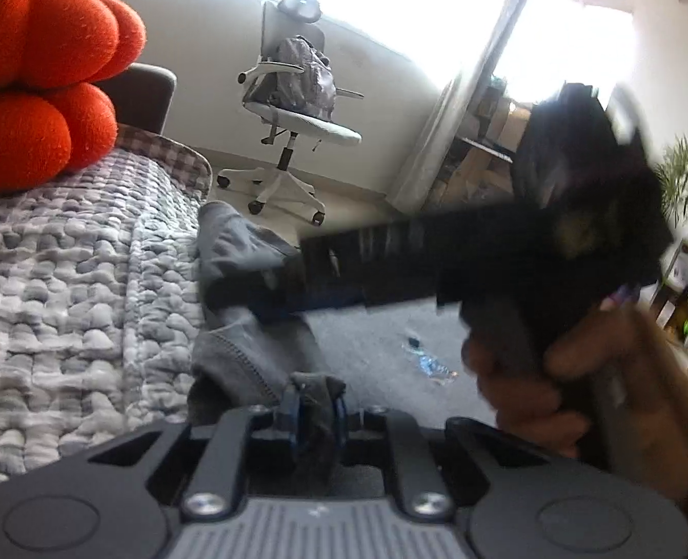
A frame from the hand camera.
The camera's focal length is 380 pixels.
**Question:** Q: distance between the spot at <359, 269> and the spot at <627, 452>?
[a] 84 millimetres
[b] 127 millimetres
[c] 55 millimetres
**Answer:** [b]

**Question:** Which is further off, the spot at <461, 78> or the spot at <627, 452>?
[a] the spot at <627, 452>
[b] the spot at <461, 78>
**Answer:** [b]

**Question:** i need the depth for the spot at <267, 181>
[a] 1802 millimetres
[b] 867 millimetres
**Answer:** [a]

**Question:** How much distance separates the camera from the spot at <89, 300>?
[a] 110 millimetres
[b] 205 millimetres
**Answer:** [b]

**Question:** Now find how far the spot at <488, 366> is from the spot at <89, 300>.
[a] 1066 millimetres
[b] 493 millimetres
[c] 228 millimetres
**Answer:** [c]

